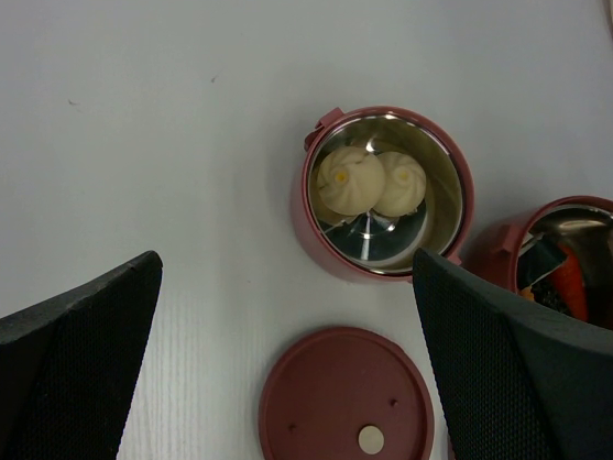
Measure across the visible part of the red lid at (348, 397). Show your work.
Real size ≈ 14.2 cm
Endpoints: (261, 397), (429, 397)
Size in pixels = 429 - 261 = 168 px
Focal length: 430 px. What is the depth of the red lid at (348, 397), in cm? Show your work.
Depth = focal length · real size / size in pixels = 430 · 14.2 / 168 = 36.3 cm
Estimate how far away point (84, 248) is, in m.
0.36
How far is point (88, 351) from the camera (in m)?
0.10
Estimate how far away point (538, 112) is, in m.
0.45
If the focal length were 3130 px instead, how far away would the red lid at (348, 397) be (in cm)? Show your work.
Depth = focal length · real size / size in pixels = 3130 · 14.2 / 168 = 264.6 cm
